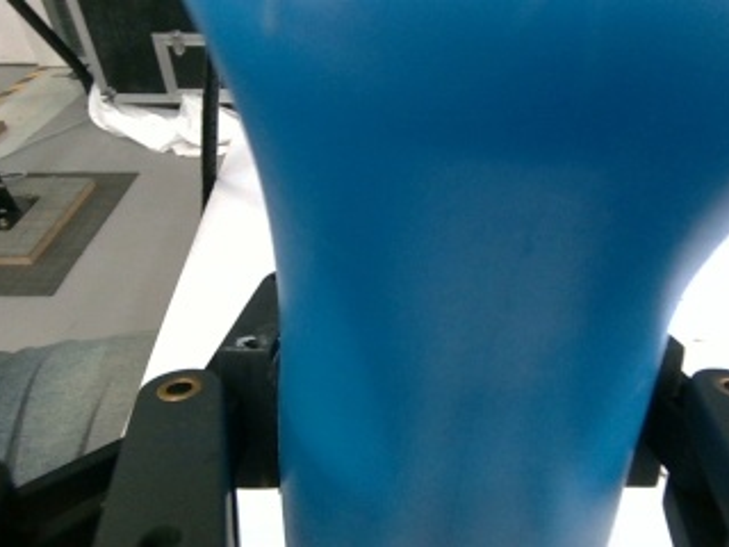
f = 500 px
Say how far the spot at <322, 402> is from the blue bottle at <470, 283>. Roughly is fine. 3 centimeters
Say how far the spot at <714, 413> is from the spot at <481, 463>. Roughly is fine. 3 centimeters
Say how far the spot at <183, 55> is from the spot at <19, 395>. Roughly is fine. 222 centimeters
Say how far the spot at <110, 247> is from the spot at <463, 379>. Roughly is fine. 162 centimeters
